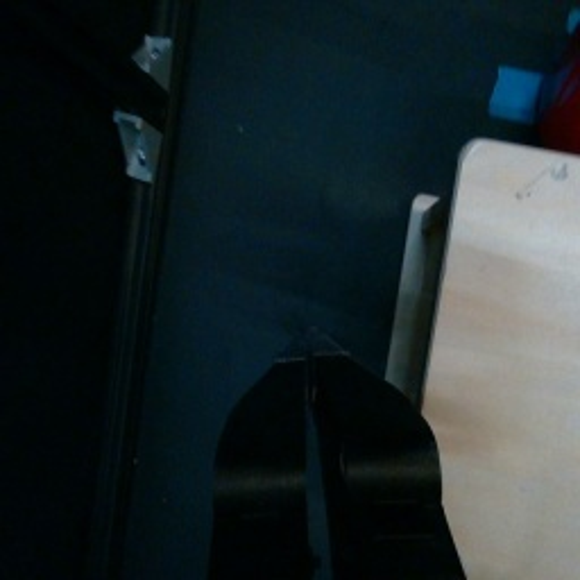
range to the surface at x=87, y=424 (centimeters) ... 28.2
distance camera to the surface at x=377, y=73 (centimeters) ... 28.1
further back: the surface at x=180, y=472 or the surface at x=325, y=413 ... surface at x=180, y=472
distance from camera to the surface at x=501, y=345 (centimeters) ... 15.1
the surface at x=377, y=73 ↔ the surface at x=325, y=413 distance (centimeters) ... 23.8
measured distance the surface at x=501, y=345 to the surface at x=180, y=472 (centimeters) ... 25.9
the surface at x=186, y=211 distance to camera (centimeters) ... 29.9
